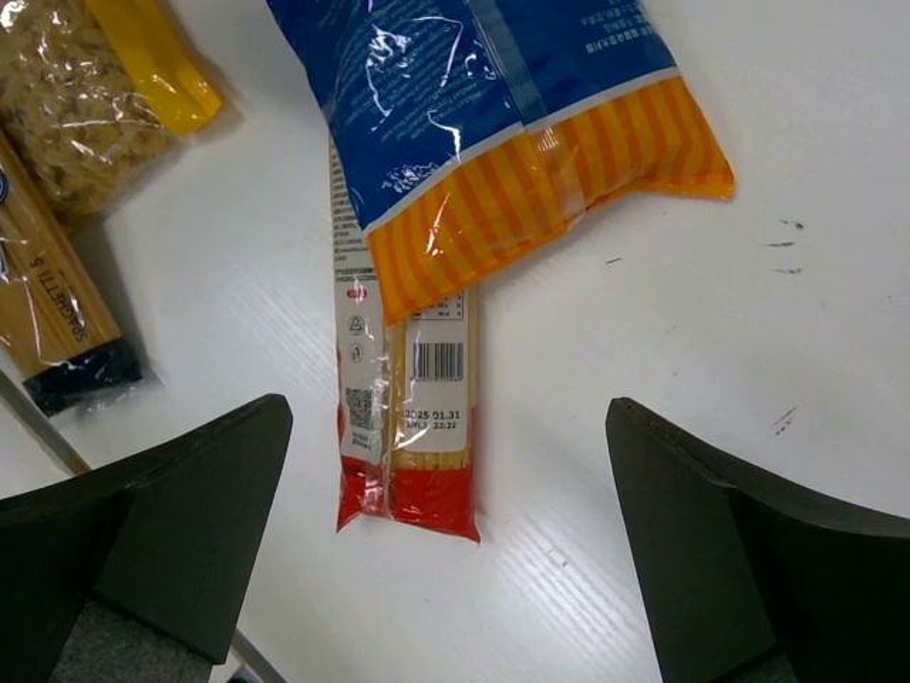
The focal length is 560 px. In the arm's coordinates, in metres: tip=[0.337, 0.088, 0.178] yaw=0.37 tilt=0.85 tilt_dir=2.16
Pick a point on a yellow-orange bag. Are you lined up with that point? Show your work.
Yellow-orange bag: pixel (488, 120)
Spot straight below the gripper: (531, 357)
Gap right in the image ~ -0.010 m
Gap up in the image ~ 0.109 m
Image right, in the arm's axes = (cos(yaw), sin(yaw)) = (cos(0.37), sin(0.37)) = (0.932, 0.362)
Image up, in the arm's axes = (-sin(yaw), cos(yaw)) = (-0.362, 0.932)
Move = gap right * image right + gap up * image up = -0.010 * (0.932, 0.362) + 0.109 * (-0.362, 0.932) = (-0.049, 0.098) m
Goal = tip + move = (0.337, 0.088) + (-0.049, 0.098) = (0.288, 0.186) m
Distance to move = sqrt((-0.049)**2 + 0.098**2) = 0.110 m
Lined up (within 0.02 m)? 0.110 >= 0.02, so no
